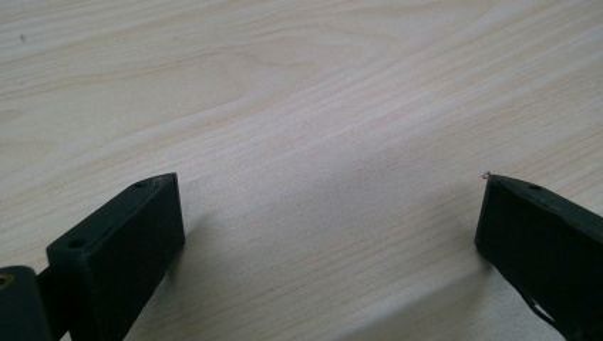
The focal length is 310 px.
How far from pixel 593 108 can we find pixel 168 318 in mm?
166

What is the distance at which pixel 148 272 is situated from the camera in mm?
70

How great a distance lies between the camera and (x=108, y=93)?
125mm

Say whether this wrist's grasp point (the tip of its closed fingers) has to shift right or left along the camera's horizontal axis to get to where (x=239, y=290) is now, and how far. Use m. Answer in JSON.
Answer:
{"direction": "left", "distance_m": 0.028}

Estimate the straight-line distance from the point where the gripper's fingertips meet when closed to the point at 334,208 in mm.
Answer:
13

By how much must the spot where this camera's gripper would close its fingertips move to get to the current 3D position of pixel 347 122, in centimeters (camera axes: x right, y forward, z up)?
(0.7, 0.4, 2.4)

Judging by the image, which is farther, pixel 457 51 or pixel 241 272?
pixel 457 51

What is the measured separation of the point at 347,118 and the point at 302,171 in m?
0.028

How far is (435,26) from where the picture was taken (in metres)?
0.139

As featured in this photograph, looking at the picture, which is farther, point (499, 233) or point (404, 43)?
point (404, 43)

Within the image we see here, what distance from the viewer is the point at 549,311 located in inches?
2.58

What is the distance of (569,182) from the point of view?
0.103 m

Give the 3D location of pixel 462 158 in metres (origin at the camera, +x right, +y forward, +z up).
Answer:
(0.057, 0.108, 0.004)

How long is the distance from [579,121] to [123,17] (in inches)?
7.85

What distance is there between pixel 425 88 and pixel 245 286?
0.100 metres

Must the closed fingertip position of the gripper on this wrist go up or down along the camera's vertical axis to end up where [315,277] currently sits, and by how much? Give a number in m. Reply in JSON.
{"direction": "down", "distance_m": 0.025}

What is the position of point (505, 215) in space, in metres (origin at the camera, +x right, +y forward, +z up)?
(0.051, 0.076, -0.011)

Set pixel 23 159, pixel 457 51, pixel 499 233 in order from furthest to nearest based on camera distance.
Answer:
pixel 457 51 → pixel 23 159 → pixel 499 233

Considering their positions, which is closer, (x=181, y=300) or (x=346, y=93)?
(x=181, y=300)

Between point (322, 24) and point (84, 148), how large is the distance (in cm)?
11.1

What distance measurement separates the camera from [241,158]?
4.33 inches

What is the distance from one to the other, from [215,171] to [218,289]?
1.54 inches

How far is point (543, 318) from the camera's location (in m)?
0.081

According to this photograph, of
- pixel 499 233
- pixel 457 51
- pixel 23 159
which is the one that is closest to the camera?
pixel 499 233

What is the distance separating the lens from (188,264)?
0.308 feet

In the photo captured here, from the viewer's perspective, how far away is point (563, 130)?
0.369 feet

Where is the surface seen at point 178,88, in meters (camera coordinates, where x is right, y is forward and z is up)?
(-0.050, 0.125, 0.033)
